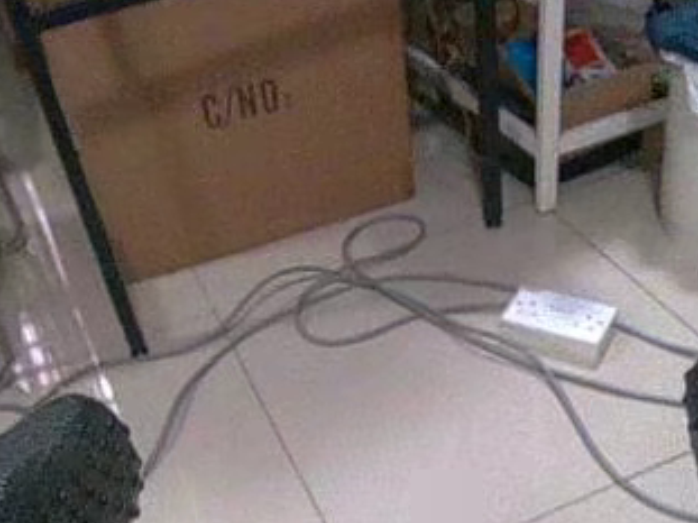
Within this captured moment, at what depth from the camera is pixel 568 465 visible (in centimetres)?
104.2

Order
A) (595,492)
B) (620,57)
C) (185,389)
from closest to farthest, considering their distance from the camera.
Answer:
(595,492) → (185,389) → (620,57)

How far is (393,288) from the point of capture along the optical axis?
134.5 cm

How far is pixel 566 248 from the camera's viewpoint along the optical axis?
1.369m

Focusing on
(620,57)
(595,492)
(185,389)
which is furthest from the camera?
(620,57)

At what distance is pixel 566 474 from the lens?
1031 millimetres

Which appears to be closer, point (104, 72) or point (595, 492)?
point (595, 492)

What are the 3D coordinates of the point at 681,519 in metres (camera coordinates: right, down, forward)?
(0.359, 0.278, 0.964)

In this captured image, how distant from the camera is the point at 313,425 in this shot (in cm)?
114.2

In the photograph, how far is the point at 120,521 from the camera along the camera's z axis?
9.5 cm

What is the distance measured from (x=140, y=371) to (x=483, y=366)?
47.0 cm

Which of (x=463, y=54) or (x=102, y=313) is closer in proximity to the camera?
(x=102, y=313)

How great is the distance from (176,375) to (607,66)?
81.8 centimetres

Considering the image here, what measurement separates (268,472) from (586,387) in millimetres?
410

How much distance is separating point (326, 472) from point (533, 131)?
0.631m

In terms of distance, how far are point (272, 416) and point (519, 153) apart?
0.642 metres

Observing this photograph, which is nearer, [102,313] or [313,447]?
[313,447]

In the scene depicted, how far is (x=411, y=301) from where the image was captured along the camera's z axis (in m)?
1.312

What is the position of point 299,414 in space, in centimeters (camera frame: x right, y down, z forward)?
(-6.3, 19.6, 116.2)

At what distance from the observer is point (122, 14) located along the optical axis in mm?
1213

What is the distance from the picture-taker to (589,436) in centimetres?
107.2

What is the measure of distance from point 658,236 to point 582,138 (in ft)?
0.614

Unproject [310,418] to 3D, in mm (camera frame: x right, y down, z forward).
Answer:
(-49, 201, 1153)
